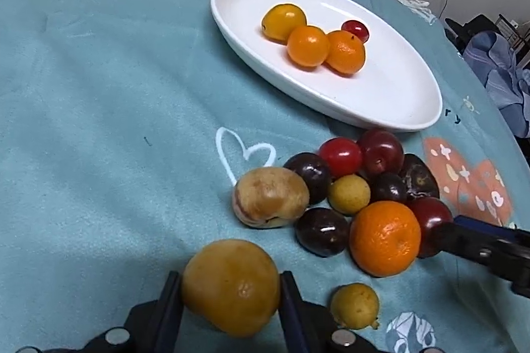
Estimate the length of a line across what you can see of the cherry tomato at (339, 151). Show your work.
True size ≈ 2.7 cm
Opposite edges: (331, 139), (354, 173)
Size in the image = √((354 - 331)² + (173 - 139)²) = 41 px
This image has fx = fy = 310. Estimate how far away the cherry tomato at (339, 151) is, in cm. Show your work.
Depth = focal length × true size / size in the image = 310 × 2.7 / 41 = 20.4 cm
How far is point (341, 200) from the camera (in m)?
0.183
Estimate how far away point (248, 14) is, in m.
0.274
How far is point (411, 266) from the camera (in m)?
0.183
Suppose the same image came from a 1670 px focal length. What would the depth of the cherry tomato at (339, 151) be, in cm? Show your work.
Depth = focal length × true size / size in the image = 1670 × 2.7 / 41 = 110.0 cm
